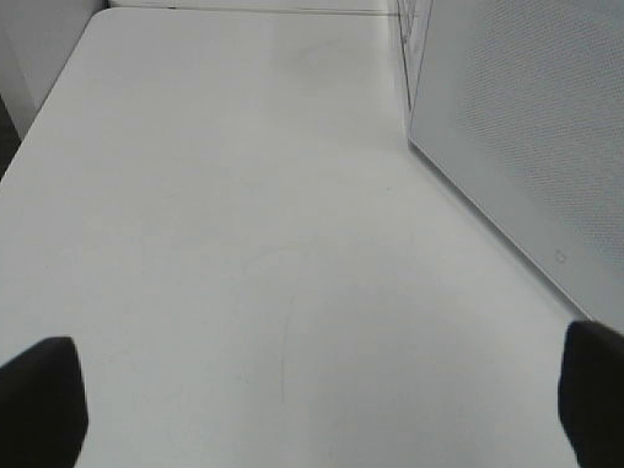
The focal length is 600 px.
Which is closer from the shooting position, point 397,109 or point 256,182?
point 256,182

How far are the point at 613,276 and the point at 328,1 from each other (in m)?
0.474

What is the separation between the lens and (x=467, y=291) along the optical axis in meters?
0.442

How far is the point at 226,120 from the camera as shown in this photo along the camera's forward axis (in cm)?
56.5

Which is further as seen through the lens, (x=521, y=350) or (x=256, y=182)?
(x=256, y=182)

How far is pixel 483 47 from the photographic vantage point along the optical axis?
0.400 metres

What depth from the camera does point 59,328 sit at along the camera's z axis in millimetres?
419

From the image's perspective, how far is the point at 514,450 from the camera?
36.8 cm

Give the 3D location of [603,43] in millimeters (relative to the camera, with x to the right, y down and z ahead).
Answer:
(152, -99, 314)

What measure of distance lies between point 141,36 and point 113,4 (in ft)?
0.268

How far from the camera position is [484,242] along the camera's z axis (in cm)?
47.2

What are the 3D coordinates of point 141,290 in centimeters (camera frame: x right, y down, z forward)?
(-12.2, 4.0, 44.0)

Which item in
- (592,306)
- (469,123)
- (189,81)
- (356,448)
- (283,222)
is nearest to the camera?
(356,448)

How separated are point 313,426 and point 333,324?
2.87 inches

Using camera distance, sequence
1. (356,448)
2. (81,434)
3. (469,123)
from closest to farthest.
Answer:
(81,434), (356,448), (469,123)

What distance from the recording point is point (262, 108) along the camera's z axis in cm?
57.6

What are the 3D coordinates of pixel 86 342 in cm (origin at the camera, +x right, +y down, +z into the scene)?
(-15.1, 7.2, 41.3)

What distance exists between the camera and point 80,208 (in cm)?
49.2

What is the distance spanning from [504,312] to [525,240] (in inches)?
2.21

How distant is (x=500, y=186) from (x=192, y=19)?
0.416 meters

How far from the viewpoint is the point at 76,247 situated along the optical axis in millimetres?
466

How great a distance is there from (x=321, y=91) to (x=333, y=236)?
0.187 m
